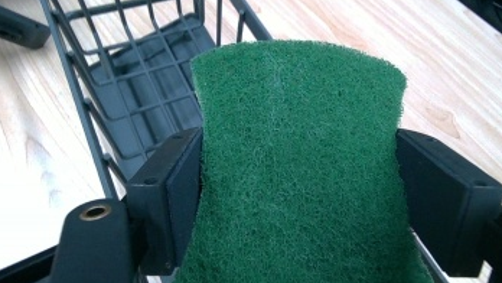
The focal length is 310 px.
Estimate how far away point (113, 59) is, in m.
0.228
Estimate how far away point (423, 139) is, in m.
0.094
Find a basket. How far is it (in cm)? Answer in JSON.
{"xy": [130, 38], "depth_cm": 21.8}
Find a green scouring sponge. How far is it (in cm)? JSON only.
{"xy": [302, 247], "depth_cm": 8.3}
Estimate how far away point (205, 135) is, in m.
0.094
